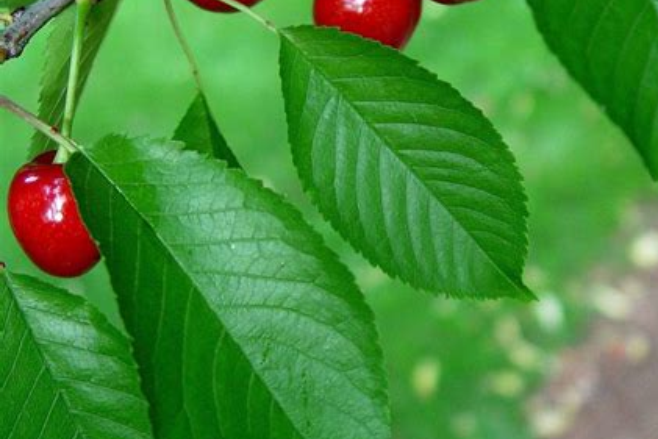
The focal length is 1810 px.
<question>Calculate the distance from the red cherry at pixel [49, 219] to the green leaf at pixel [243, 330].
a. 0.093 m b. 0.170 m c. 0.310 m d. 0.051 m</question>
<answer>d. 0.051 m</answer>
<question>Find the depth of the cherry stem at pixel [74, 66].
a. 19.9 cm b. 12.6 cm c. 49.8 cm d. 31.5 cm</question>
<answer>d. 31.5 cm</answer>
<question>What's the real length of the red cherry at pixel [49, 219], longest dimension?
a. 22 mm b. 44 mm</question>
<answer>a. 22 mm</answer>
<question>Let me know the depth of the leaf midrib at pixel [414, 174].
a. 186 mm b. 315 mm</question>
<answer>b. 315 mm</answer>
